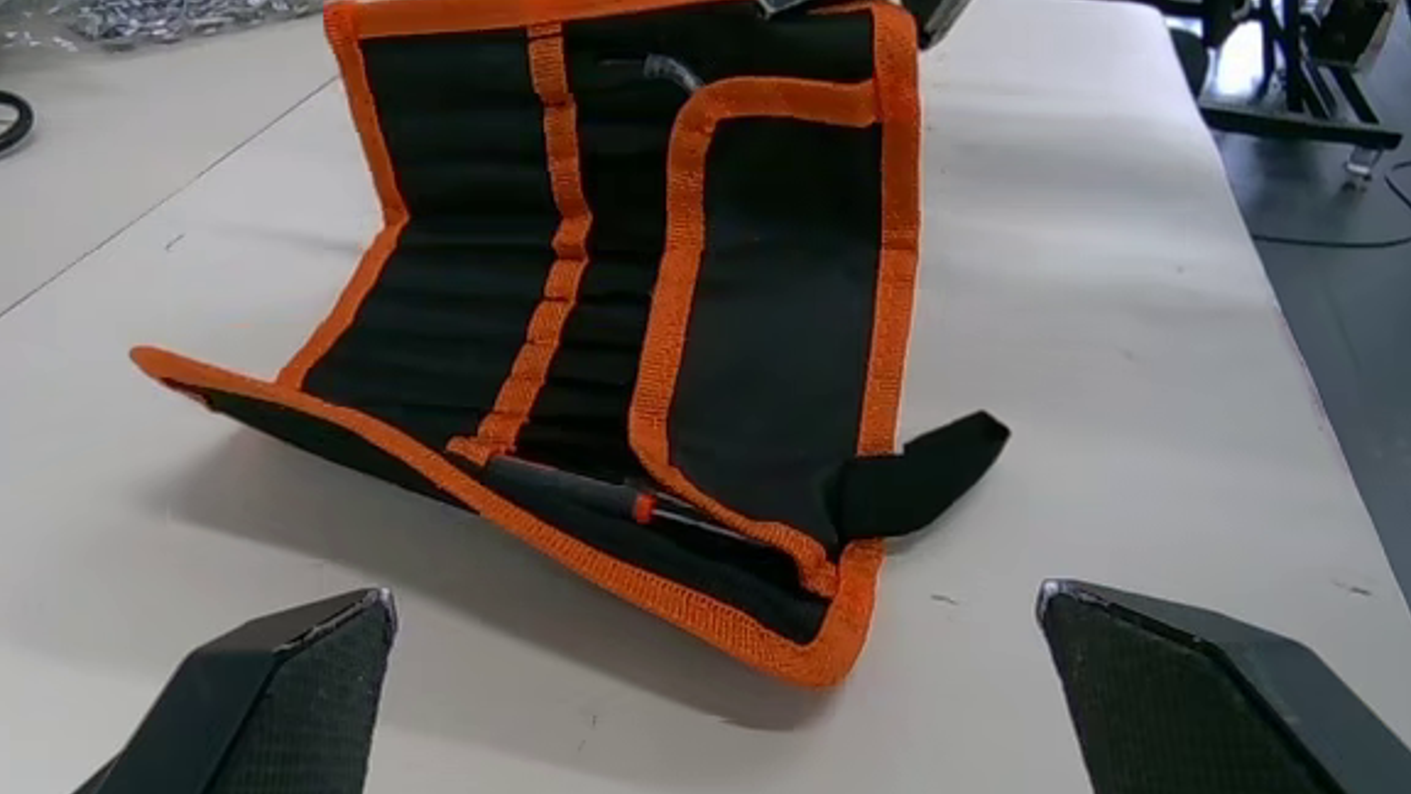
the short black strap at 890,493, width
1.9 centimeters.

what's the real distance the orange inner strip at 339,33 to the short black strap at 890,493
19.9 centimeters.

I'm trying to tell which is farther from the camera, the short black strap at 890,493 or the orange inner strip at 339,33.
The orange inner strip.

